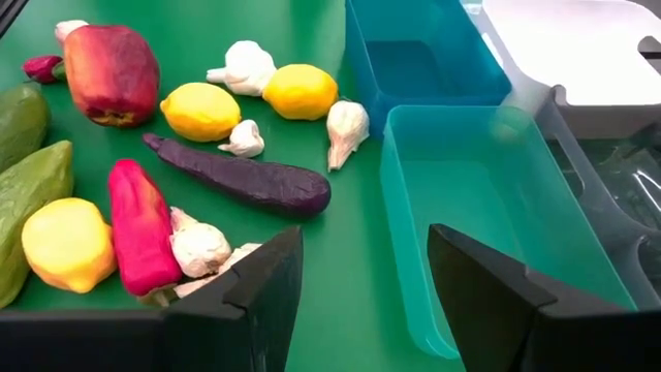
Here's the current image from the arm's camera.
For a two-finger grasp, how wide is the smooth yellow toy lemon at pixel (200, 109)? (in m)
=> 0.056 meters
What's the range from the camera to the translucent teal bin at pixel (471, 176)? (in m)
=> 0.319 meters
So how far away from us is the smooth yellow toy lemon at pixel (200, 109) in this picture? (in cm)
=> 28.9 centimeters
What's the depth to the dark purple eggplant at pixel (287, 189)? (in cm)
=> 25.9 centimeters
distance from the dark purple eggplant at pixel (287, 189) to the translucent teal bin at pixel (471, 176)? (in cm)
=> 17.9 centimeters
